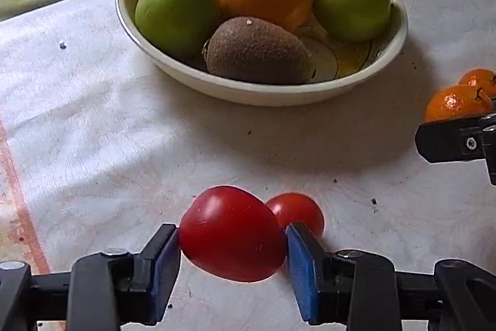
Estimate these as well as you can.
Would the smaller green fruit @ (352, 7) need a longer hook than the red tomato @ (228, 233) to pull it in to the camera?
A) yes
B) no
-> A
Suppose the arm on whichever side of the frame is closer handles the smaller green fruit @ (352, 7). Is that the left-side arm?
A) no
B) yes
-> A
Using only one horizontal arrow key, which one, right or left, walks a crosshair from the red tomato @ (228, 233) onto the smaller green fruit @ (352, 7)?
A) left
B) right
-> B
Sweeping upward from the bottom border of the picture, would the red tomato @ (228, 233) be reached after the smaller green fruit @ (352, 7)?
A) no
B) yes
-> A
